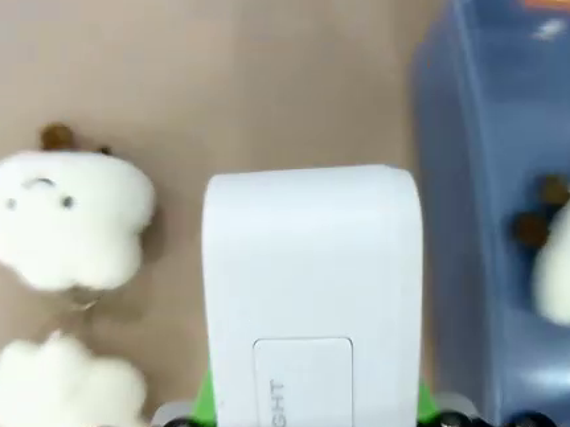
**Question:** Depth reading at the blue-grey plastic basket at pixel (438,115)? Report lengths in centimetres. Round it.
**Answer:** ~22 cm

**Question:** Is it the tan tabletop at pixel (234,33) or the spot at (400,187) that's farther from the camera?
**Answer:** the tan tabletop at pixel (234,33)

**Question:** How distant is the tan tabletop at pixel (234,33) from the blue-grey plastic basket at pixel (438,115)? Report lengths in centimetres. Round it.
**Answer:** ~13 cm

